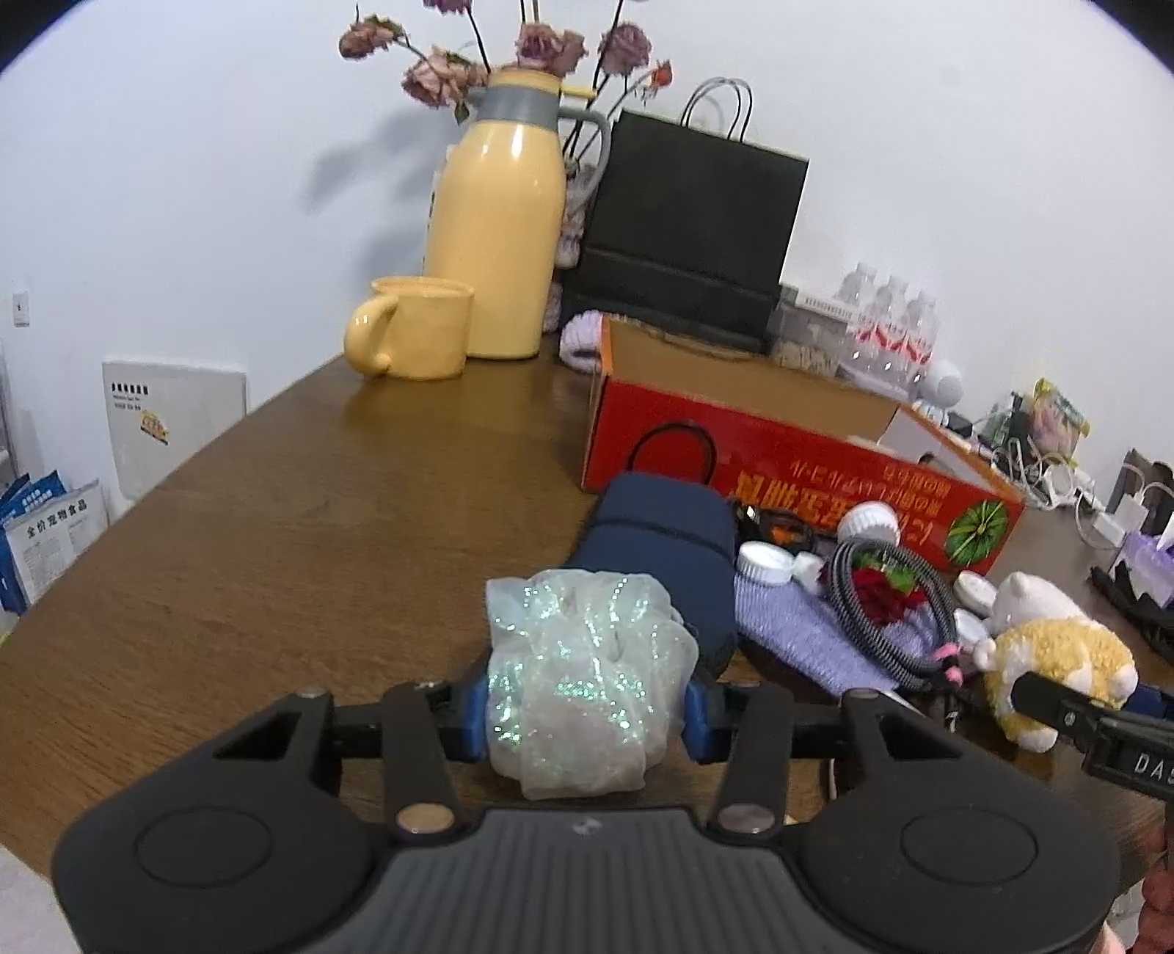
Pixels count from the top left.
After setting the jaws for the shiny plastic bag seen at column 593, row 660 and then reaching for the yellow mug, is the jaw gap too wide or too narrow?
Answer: too narrow
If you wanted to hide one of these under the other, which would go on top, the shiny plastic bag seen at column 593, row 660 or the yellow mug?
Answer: the yellow mug
